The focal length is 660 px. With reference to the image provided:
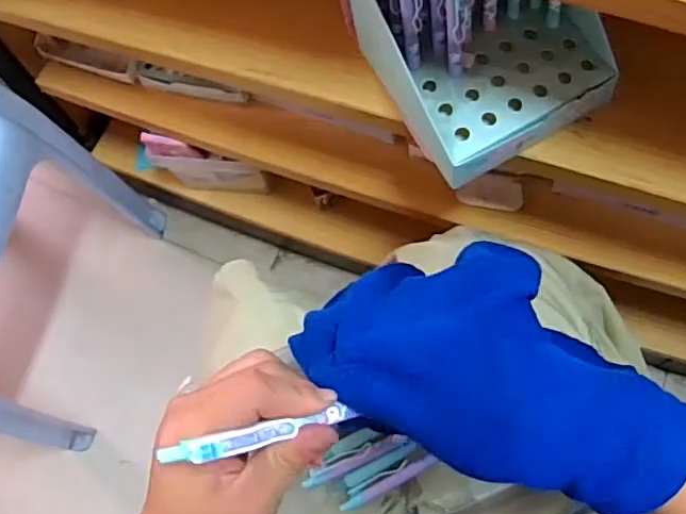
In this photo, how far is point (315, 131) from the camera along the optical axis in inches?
28.29

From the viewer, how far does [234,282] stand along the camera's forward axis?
553 mm

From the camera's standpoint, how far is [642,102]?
47.4 centimetres

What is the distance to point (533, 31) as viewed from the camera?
456 millimetres

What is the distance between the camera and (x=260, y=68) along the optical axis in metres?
0.548

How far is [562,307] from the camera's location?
1.609 feet
